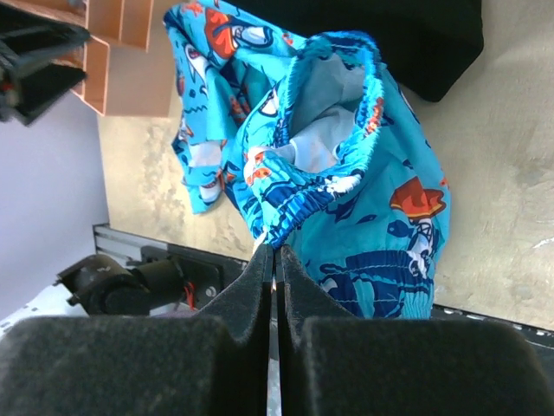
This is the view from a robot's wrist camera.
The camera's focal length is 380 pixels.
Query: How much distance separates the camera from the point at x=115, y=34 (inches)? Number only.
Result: 18.7
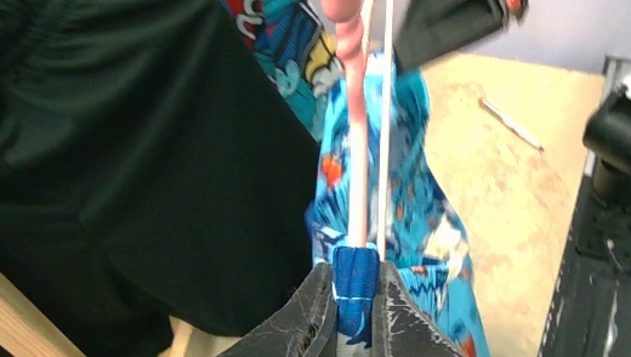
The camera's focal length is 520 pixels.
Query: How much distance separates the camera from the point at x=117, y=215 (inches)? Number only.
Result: 15.8
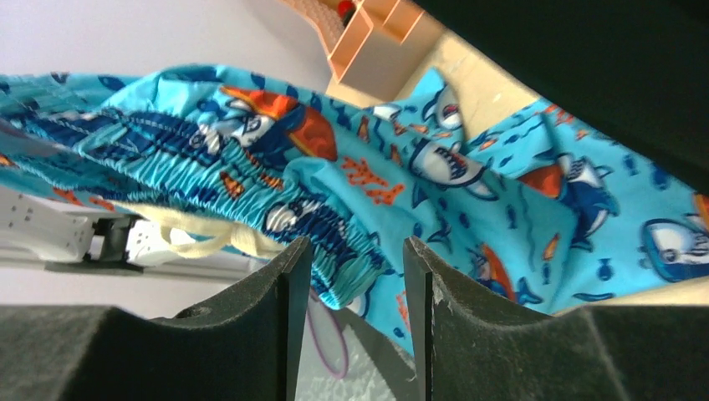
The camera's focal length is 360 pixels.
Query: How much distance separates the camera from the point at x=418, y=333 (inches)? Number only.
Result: 4.5
